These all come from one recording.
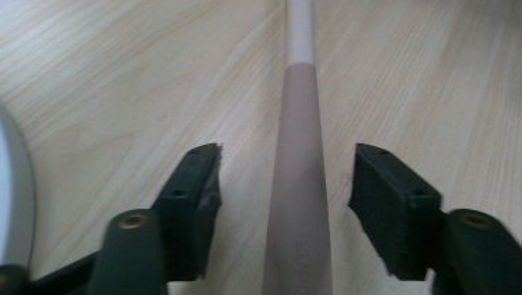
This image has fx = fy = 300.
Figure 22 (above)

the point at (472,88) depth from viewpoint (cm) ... 17
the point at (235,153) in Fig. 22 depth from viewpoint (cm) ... 13
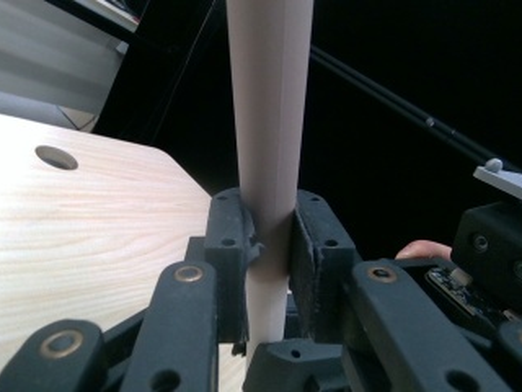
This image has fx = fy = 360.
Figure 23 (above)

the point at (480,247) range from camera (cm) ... 16
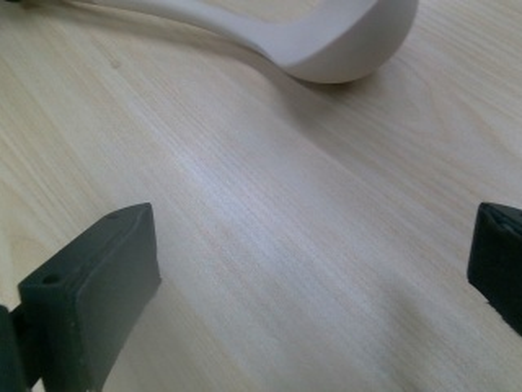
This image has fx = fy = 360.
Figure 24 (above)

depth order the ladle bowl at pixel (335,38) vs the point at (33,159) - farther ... point at (33,159)
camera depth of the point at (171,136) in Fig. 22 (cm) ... 13
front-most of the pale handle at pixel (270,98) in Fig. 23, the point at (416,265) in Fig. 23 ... pale handle at pixel (270,98) in Fig. 23
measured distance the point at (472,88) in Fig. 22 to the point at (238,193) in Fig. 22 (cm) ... 14
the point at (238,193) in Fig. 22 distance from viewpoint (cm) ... 12
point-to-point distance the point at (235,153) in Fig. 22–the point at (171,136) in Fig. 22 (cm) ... 3
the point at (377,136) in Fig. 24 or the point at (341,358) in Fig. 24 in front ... point at (341,358) in Fig. 24
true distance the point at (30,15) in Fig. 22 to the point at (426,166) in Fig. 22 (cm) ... 21
